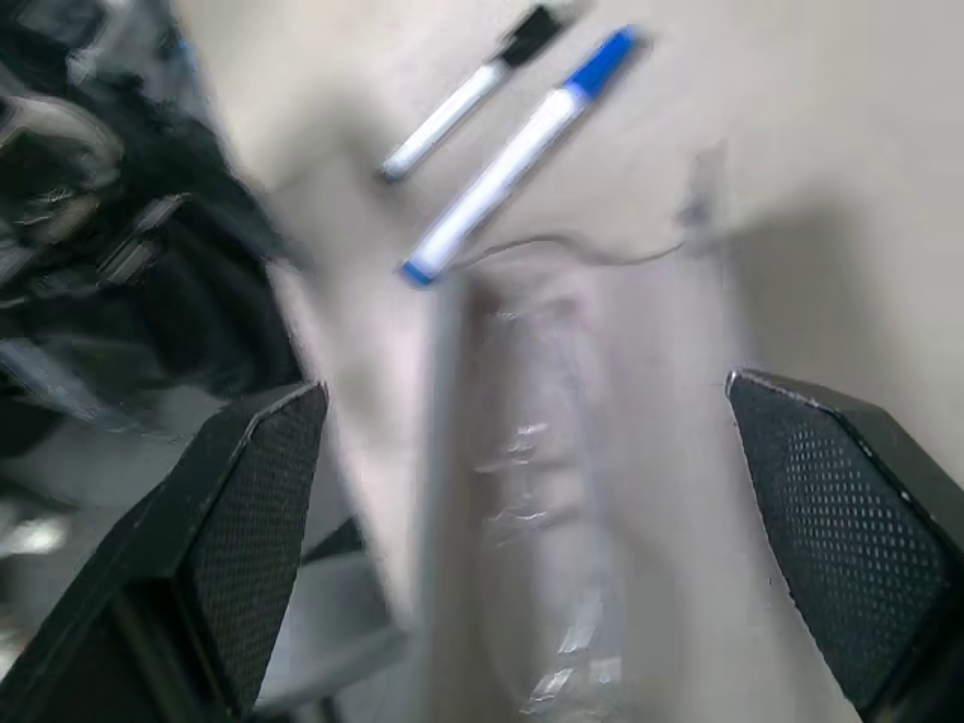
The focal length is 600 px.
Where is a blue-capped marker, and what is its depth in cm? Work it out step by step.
Pixel: (567, 101)
Edge pixels: (408, 278), (636, 28)
Span in the image = √((636 - 408)² + (278 - 28)²) = 338 px
Physical span ≈ 13.3 cm
Depth = focal length · physical span / span in the image = 600 · 13.3 / 338 = 23.6 cm
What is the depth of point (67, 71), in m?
0.21
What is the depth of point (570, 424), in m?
0.19
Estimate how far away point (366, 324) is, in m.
0.26
